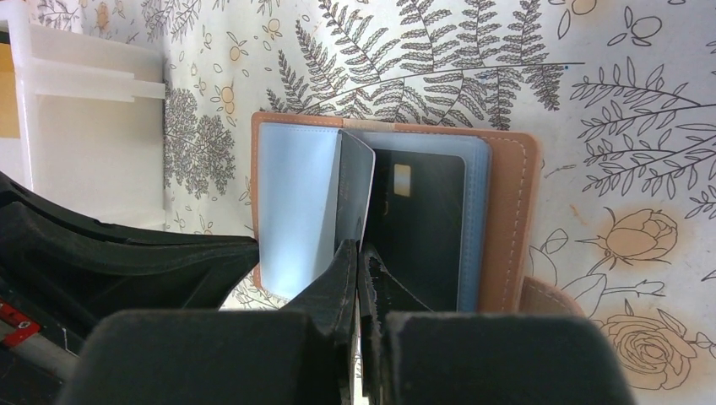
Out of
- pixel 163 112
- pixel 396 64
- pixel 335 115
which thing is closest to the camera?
pixel 396 64

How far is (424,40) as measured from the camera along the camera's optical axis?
14.7 cm

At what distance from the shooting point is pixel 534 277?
137mm

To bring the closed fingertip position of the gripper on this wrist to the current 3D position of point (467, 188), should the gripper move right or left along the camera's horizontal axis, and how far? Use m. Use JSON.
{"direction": "right", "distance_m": 0.038}

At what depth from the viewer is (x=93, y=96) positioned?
20.9 centimetres

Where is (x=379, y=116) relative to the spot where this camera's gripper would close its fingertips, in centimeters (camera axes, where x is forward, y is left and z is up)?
(1.4, -0.9, 5.9)

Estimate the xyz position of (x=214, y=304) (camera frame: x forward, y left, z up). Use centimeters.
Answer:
(19.1, 7.7, -5.1)

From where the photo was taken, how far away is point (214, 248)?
0.596ft

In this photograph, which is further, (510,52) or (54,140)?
(54,140)

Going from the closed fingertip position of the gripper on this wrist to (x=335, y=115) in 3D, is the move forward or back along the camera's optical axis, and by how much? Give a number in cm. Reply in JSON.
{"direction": "forward", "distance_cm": 2.7}

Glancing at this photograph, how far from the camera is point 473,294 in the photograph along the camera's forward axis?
0.445ft

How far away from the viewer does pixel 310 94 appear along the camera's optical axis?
0.183 metres

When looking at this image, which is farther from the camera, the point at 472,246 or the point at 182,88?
the point at 182,88

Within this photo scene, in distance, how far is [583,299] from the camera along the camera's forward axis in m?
0.129

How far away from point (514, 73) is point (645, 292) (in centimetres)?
8.6

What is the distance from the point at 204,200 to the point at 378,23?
16.2 centimetres

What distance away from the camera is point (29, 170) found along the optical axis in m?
0.195

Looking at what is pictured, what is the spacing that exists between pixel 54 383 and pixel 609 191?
190mm

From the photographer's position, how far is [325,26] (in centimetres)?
17.2

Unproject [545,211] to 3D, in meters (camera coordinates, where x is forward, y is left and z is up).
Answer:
(0.132, -0.067, -0.002)

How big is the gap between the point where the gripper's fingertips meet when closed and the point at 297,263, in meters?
0.059

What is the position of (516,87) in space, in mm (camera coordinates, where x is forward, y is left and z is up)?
(131, -56, 43)

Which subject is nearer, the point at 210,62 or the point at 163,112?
the point at 210,62

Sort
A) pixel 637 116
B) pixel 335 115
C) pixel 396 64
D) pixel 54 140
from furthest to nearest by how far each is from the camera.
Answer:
pixel 54 140 → pixel 335 115 → pixel 396 64 → pixel 637 116

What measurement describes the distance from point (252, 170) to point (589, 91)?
161 millimetres

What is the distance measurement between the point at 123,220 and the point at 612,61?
28.1 centimetres

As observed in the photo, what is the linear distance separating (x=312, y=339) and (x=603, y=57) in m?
0.129
